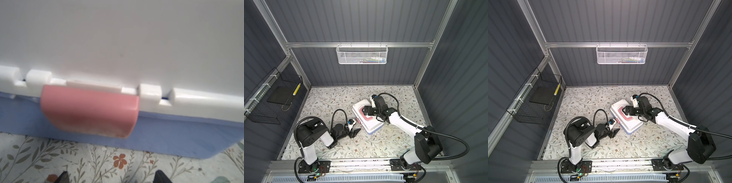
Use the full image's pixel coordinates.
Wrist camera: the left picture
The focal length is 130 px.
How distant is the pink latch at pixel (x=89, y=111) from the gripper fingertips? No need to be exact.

about 6 centimeters

